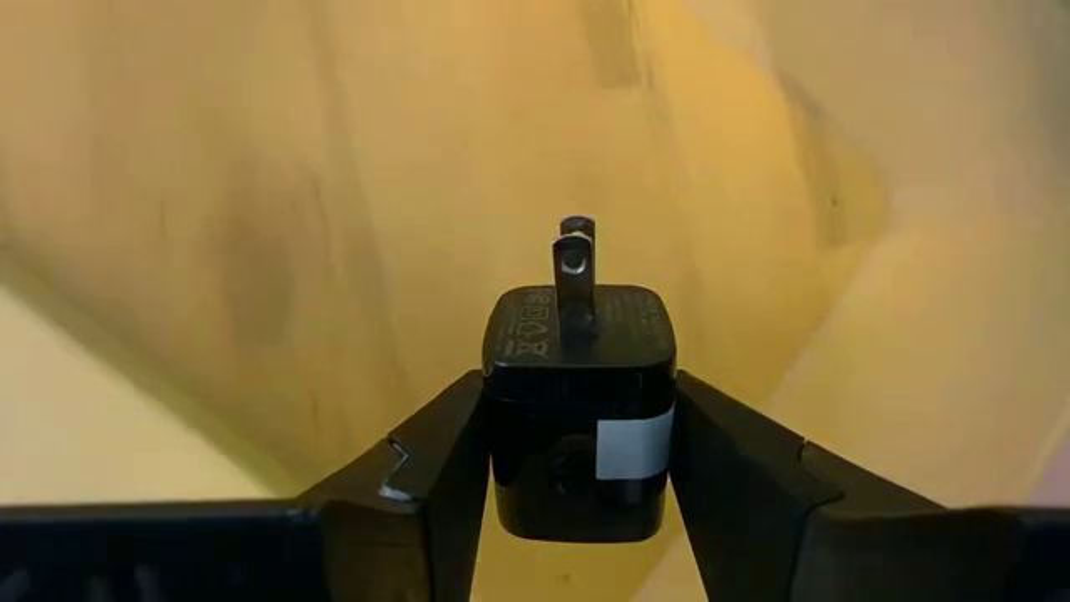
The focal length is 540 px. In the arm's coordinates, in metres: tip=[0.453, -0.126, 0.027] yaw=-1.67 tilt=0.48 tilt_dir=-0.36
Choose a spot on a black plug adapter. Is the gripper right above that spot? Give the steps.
Black plug adapter: at (577, 341)
Where the gripper would land: (588, 400)
Error right in the picture ≈ -0.005 m
Error up in the picture ≈ 0.011 m
Picture right, in the arm's axes = (cos(yaw), sin(yaw)) = (cos(-1.67), sin(-1.67)) = (-0.099, -0.995)
Picture up, in the arm's axes = (-sin(yaw), cos(yaw)) = (0.995, -0.099)
Move = error right × picture right + error up × picture up = -0.005 × (-0.099, -0.995) + 0.011 × (0.995, -0.099) = (0.011, 0.004) m
Goal = tip + move = (0.453, -0.126) + (0.011, 0.004) = (0.464, -0.122) m
Length of the move = √(0.011² + 0.004²) = 0.012 m
Lined up (within 0.02 m)? 0.012 < 0.02, so yes
